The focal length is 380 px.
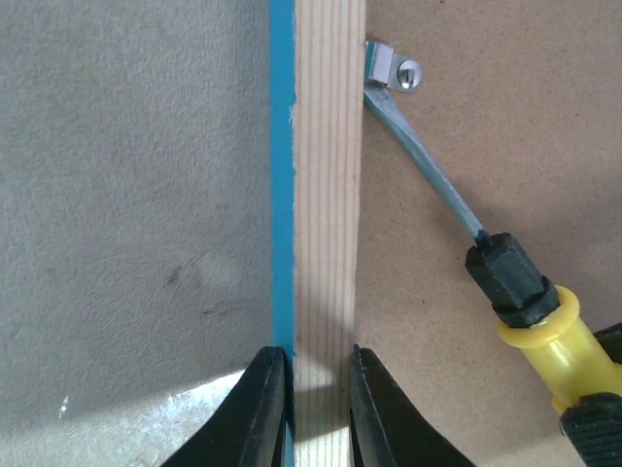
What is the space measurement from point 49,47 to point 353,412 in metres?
0.088

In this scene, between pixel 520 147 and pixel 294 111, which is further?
pixel 520 147

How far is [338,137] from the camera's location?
2.88 inches

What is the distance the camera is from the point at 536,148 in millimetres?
111

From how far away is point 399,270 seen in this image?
0.105 metres

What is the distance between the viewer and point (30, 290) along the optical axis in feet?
0.266

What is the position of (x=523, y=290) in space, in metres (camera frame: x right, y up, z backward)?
(0.047, -0.012, -0.083)

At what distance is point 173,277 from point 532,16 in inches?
4.56

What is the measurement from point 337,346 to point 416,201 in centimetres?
4.5

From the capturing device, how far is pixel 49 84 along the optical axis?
0.075 m

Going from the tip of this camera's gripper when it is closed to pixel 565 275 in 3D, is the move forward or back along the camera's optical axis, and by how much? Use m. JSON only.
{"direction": "forward", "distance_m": 0.031}

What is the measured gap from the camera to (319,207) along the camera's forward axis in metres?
0.075

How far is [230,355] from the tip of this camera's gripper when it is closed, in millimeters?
23

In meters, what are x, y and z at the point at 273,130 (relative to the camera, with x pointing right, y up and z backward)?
(-0.009, 0.024, -0.087)

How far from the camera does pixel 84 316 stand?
8.6 cm

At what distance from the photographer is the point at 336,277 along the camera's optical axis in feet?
0.257

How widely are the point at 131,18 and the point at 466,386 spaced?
0.136 m

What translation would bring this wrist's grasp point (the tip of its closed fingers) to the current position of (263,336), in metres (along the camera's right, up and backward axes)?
(-0.014, 0.007, -0.005)

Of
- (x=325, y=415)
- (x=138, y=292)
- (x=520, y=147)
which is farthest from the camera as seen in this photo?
(x=520, y=147)

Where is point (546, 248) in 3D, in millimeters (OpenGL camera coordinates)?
(75, -4, -121)

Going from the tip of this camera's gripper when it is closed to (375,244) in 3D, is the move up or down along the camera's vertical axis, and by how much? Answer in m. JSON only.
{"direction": "up", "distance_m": 0.031}

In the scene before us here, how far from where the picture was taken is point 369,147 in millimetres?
95

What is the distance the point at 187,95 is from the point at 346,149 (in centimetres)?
3.8

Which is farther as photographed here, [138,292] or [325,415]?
[138,292]

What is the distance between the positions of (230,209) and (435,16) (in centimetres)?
6.9

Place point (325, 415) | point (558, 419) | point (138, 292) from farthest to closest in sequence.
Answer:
point (558, 419) > point (138, 292) > point (325, 415)
